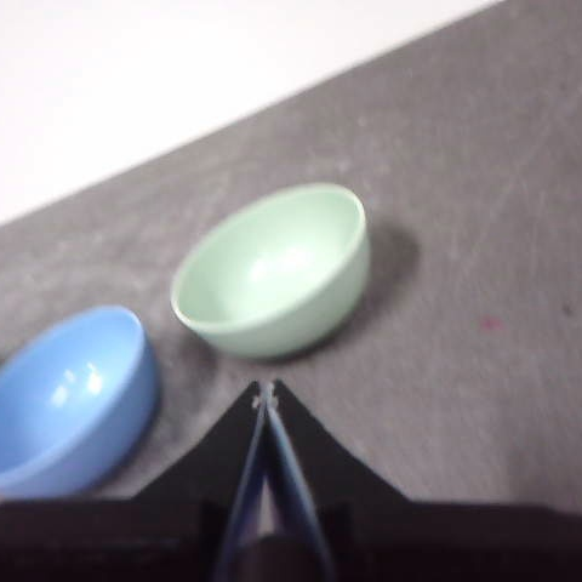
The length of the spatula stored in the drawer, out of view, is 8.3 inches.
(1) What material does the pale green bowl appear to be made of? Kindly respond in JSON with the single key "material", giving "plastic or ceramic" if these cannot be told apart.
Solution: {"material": "plastic or ceramic"}
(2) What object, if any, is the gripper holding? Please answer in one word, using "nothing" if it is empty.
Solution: Nothing
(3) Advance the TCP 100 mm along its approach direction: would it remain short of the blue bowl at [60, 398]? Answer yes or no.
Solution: yes
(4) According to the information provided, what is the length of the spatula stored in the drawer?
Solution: 8.3 inches
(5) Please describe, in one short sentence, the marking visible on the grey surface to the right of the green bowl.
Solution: There is a small reddish-pink spot on the grey surface.
